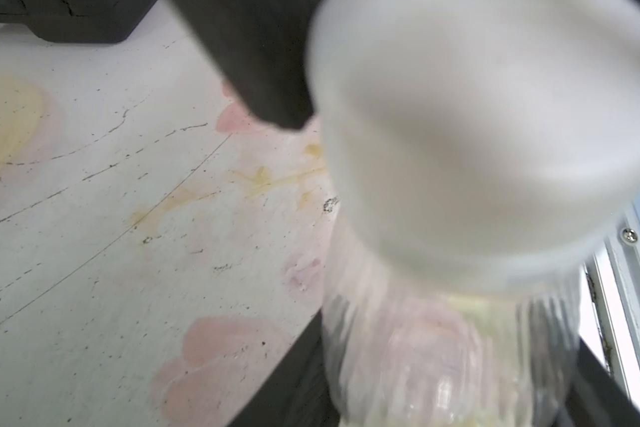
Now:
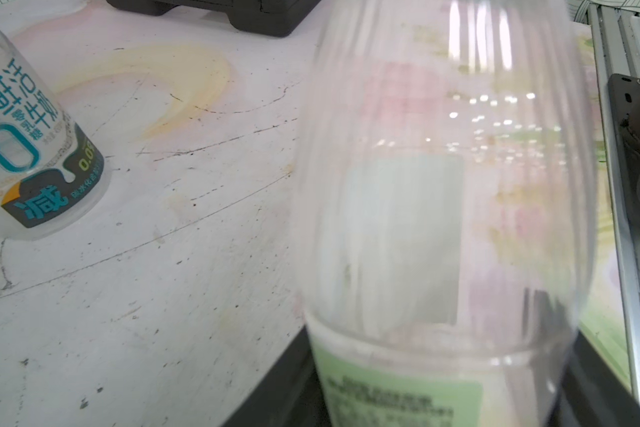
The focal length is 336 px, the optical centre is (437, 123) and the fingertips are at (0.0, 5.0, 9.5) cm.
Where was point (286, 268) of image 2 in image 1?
[138, 349]
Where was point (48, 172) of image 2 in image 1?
out of view
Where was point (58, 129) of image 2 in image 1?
out of view
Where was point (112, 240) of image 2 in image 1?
out of view
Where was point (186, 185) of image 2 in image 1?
out of view
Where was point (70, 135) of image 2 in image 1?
out of view
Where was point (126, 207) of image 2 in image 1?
out of view
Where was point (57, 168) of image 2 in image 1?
out of view
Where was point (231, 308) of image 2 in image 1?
[61, 423]
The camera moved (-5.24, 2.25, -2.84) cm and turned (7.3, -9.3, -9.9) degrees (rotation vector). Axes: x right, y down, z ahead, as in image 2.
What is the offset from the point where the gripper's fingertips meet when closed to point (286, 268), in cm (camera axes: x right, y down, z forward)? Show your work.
Match in image 1: (138, 349)
Lens distortion: small
Corrected for the turn = (138, 349) rotated by (-7.3, 9.3, 9.9) degrees = (171, 331)
Parallax in x = 171 - 286 = -115 px
Pixels from centre = 171 - 437 = -266 px
Depth = (focal length * move right - pixels from centre * move ahead) / parallax = (336 * (-5.24) - (-266) * (-2.84)) / (-115) = (-1760.64 - 755.44) / (-115) = -2516.08 / (-115) = 21.9 cm
Right of the camera: about -9.8 cm
Down from the camera: about 8.9 cm
From the fingertips = (right, down, depth) - fingertips = (-9.8, 8.9, 21.9) - (0.0, 5.0, 9.5) = (-9.8, 3.9, 12.4) cm
Between the fingers? no
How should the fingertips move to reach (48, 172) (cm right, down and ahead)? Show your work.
Match in image 1: out of view, so can't triangulate
Depth: about 20.4 cm
Right of the camera = (x - centre x) * depth / focal length = (48 - 437) * 20.4 / 336 = -23.6 cm
Down from the camera = (y - centre y) * depth / focal length = (172 - 123) * 20.4 / 336 = 3.0 cm
From the fingertips = (right, down, depth) - fingertips = (-23.6, 3.0, 20.4) - (0.0, 5.0, 9.5) = (-23.6, -2.0, 10.9) cm
Between the fingers? no
